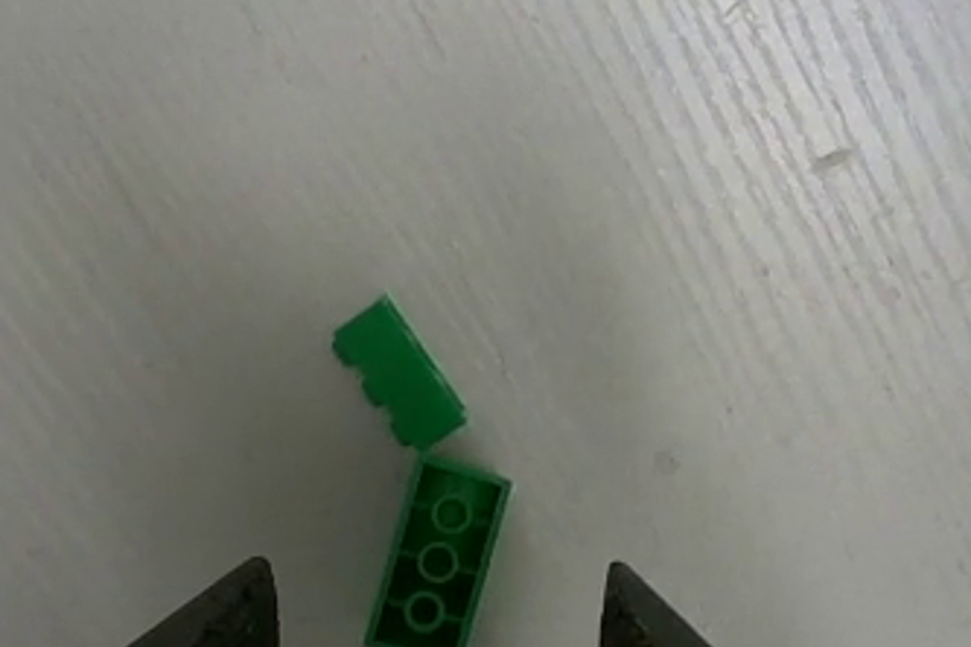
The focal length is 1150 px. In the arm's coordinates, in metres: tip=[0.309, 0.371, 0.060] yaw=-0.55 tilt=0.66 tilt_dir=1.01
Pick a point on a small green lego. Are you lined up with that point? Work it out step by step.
Small green lego: pixel (438, 549)
Where the gripper would land, going straight down: (441, 517)
Gap right in the image ≈ 0.000 m
Gap up in the image ≈ -0.005 m
Image right, in the arm's axes = (cos(yaw), sin(yaw)) = (cos(-0.55), sin(-0.55)) = (0.853, -0.523)
Image up, in the arm's axes = (-sin(yaw), cos(yaw)) = (0.523, 0.853)
Move = gap right × image right + gap up × image up = 0.000 × (0.853, -0.523) + (-0.005) × (0.523, 0.853) = (-0.003, -0.004) m
Goal = tip + move = (0.309, 0.371) + (-0.003, -0.004) = (0.306, 0.367) m
Length of the move = √((-0.003)² + (-0.004)²) = 0.005 m
Lined up (within 0.02 m)? 0.005 < 0.02, so yes
